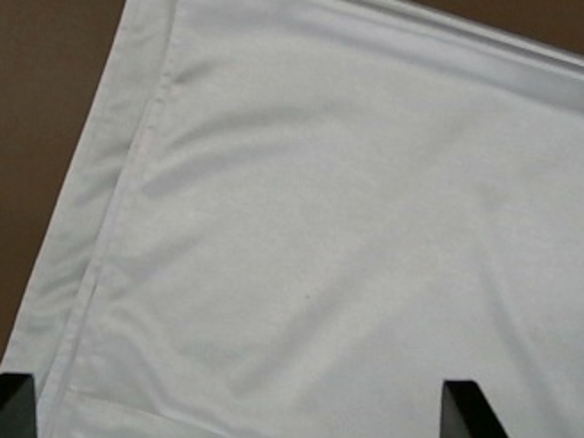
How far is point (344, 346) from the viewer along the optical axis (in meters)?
0.544

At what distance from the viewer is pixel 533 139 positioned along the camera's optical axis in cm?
53.3

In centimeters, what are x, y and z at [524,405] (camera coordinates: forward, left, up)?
(54.1, -17.6, -14.0)

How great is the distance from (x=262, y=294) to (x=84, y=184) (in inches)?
6.56

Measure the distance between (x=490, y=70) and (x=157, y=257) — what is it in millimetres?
299

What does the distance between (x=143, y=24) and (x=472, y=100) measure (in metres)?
0.269

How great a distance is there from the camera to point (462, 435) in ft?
0.448

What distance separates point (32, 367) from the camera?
55.4 centimetres

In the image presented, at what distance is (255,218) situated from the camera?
544 mm

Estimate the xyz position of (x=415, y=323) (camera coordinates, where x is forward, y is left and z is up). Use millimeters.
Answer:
(542, -95, -79)

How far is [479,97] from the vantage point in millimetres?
534

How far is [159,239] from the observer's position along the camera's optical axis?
0.546m

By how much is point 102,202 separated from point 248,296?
5.43 inches

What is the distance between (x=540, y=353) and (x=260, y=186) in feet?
0.817

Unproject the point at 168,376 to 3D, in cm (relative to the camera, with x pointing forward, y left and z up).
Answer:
(55.0, 9.7, -12.1)

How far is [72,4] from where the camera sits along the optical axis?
54.6 cm

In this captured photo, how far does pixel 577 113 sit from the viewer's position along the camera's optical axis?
531 millimetres

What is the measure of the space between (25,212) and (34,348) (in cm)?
10.7
